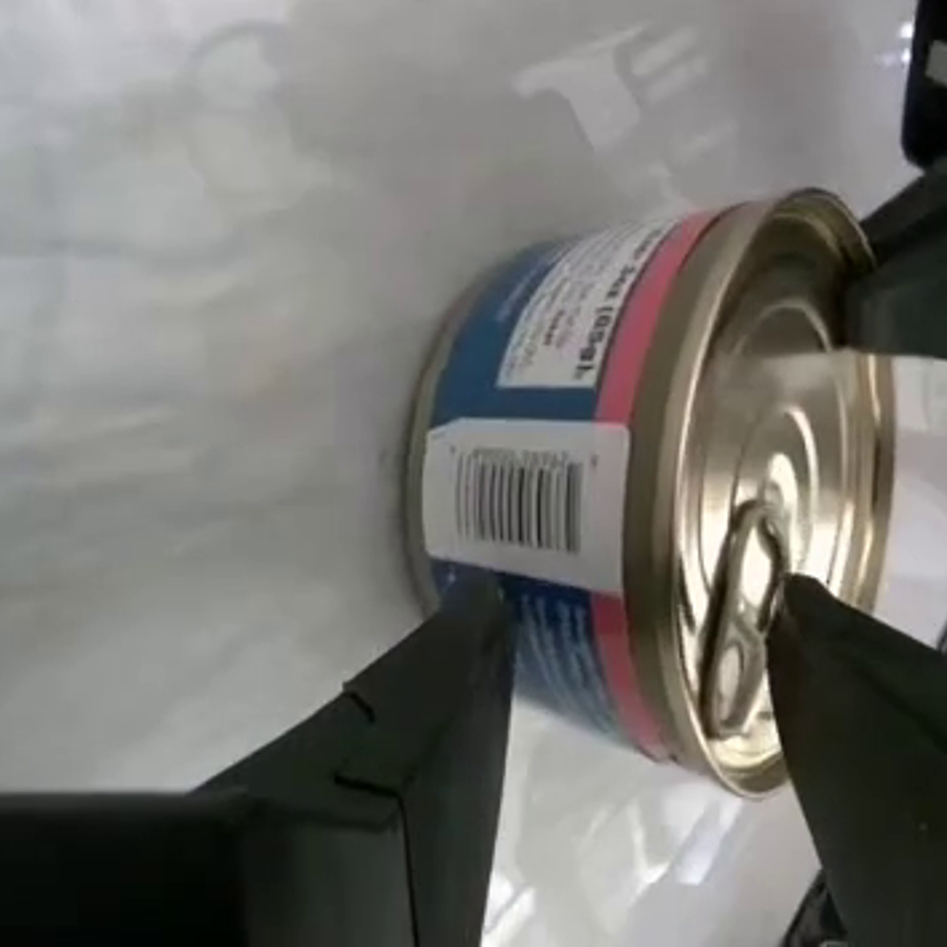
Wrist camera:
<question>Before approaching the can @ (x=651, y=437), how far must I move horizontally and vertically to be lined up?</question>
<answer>right 0.1 cm, then up 2.6 cm</answer>
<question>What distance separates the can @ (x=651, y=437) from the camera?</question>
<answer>9.8 cm</answer>
